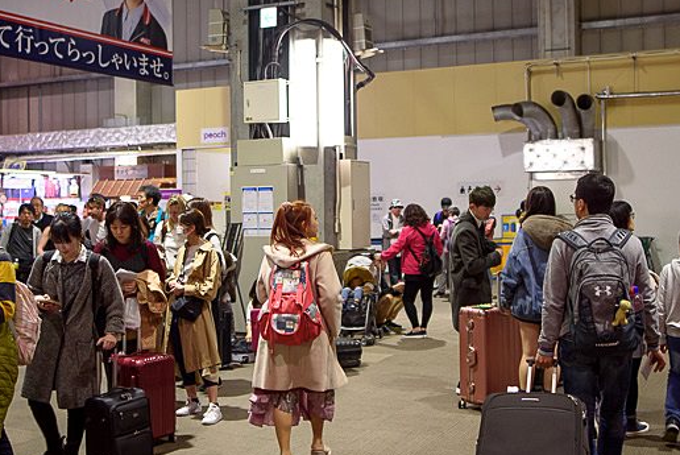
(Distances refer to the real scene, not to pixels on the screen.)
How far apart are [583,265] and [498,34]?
17.7 meters

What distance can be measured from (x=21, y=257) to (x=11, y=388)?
6227 mm

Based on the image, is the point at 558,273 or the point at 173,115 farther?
the point at 173,115

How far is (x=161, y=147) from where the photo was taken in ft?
78.5

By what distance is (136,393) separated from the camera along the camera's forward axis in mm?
4829

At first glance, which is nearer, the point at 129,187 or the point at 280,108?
the point at 280,108

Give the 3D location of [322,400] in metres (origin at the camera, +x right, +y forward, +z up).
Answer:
(-0.10, 4.80, -0.93)

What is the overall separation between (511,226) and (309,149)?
26.1 ft

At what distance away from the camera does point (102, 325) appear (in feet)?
15.6

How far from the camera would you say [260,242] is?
8495 mm

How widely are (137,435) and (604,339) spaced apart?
248 cm

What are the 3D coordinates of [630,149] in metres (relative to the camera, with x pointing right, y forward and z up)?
(5.08, 15.59, 1.37)

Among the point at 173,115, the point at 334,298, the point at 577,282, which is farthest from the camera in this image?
the point at 173,115

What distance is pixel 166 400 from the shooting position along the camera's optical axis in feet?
17.8

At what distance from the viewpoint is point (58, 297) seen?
15.2ft

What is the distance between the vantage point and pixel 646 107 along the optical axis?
15.5m

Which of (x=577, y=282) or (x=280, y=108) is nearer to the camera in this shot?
(x=577, y=282)

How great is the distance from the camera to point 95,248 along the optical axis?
5634mm

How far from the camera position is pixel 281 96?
8342 mm

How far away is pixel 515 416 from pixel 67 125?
26173 mm

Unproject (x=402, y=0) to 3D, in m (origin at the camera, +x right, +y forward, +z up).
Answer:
(1.58, 22.26, 5.77)

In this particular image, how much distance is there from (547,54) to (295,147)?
41.8 feet

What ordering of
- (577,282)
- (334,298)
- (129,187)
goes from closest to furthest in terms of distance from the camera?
(577,282) < (334,298) < (129,187)
